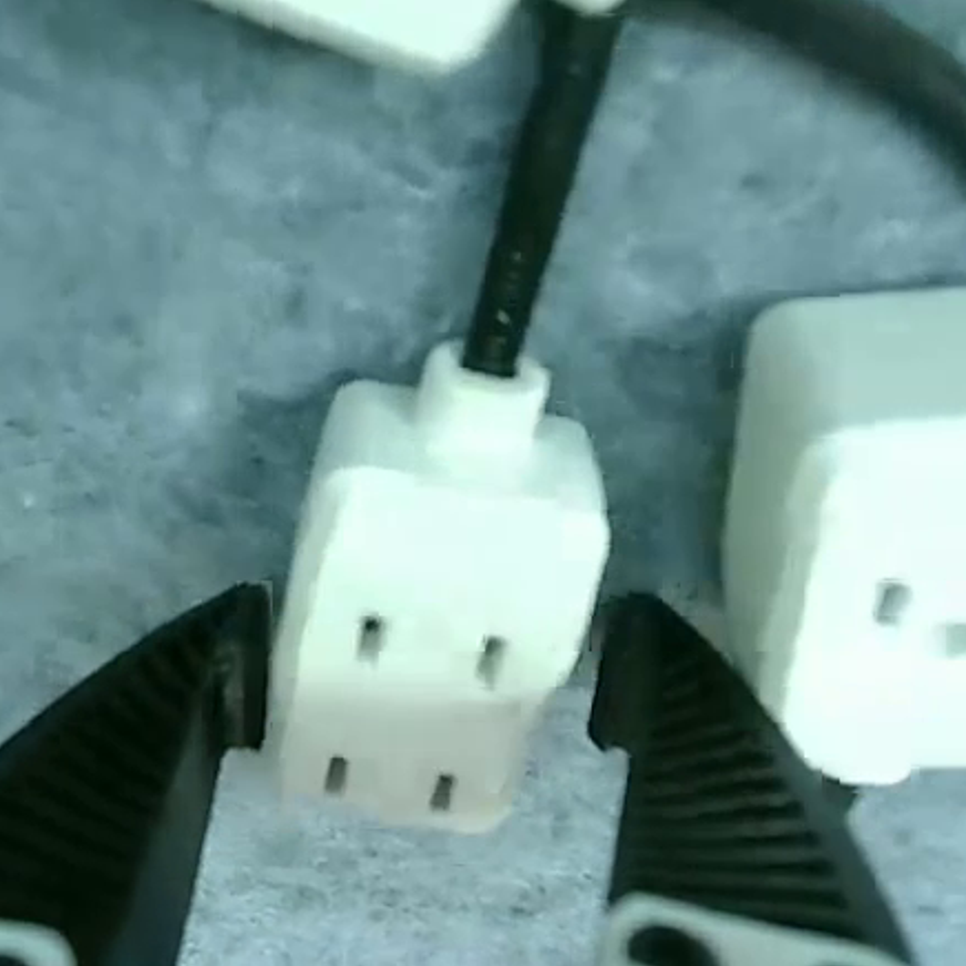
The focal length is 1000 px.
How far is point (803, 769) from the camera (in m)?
0.09
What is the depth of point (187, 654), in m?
0.11
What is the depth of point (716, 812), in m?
0.09
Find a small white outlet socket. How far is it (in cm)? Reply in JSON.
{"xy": [437, 552], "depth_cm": 10.8}
